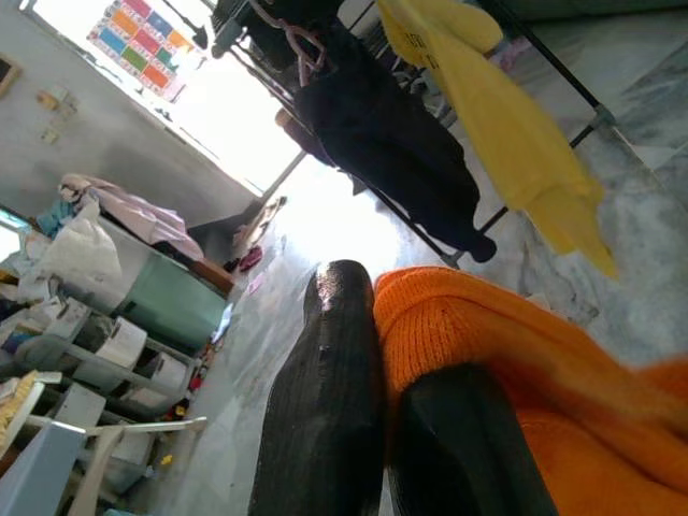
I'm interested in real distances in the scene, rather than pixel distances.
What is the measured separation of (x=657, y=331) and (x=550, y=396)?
879 mm

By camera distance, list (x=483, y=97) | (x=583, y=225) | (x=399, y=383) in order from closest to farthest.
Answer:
(x=399, y=383)
(x=483, y=97)
(x=583, y=225)

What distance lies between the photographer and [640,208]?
0.934 m

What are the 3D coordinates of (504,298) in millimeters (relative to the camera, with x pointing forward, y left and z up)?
(72, -26, -7)

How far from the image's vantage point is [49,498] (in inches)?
19.70

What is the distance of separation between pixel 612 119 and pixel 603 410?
4.190 feet

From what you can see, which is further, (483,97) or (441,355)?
(483,97)

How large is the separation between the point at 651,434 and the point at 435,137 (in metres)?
0.716

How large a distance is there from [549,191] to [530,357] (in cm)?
65.0

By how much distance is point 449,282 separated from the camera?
0.069m

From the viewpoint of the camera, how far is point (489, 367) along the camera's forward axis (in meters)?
0.066

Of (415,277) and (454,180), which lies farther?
(454,180)

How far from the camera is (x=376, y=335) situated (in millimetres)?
67

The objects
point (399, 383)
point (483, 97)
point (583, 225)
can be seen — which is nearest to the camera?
point (399, 383)

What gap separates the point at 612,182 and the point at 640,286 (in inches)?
11.89

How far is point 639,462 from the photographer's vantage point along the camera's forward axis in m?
0.090

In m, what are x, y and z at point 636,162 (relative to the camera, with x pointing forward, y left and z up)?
(1.004, -0.670, 0.220)

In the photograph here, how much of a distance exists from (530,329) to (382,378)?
0.091 feet

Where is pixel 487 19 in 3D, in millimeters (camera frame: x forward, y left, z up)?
(559, -181, 306)

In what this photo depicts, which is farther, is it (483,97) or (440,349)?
(483,97)

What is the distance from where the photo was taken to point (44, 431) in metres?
0.549

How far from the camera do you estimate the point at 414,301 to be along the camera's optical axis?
0.221 ft

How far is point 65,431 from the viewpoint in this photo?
56.3cm
